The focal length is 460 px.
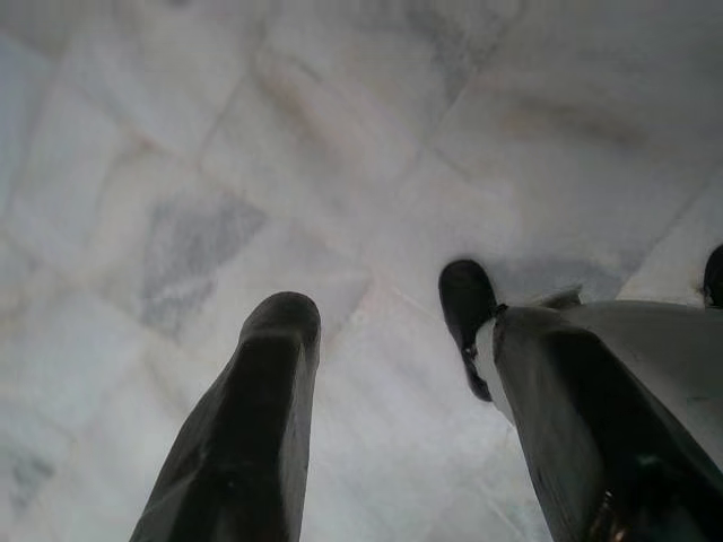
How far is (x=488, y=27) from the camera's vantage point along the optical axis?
24.39 inches

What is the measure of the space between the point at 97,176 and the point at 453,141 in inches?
21.78

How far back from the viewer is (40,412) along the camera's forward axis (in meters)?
0.776

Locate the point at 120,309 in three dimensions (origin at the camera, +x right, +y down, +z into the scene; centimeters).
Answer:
(-39.3, 6.5, 73.2)

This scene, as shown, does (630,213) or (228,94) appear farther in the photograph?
(228,94)

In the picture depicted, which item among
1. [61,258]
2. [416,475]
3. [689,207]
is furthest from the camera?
[61,258]

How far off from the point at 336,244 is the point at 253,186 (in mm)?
151

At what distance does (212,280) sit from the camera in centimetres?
70.3

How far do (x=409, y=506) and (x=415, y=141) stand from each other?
1.753ft

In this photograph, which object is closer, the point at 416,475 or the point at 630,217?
the point at 630,217

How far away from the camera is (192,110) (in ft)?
2.267

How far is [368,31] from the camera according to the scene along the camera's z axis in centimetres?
64.5

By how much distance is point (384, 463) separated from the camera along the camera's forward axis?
2.242ft

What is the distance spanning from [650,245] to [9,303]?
3.253 feet

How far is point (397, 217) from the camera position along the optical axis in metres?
0.654

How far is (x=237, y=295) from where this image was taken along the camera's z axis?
2.290 ft

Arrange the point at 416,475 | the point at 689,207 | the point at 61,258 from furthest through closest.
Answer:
the point at 61,258
the point at 416,475
the point at 689,207

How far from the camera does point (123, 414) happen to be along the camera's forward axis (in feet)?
2.449

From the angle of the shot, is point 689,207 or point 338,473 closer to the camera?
point 689,207

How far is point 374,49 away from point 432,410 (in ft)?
1.713

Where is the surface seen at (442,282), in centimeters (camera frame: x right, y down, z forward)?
(10.7, 1.9, 64.6)

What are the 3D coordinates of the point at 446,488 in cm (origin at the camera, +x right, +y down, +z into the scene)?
(11.9, 32.3, 67.3)

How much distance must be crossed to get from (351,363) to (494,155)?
0.357 metres
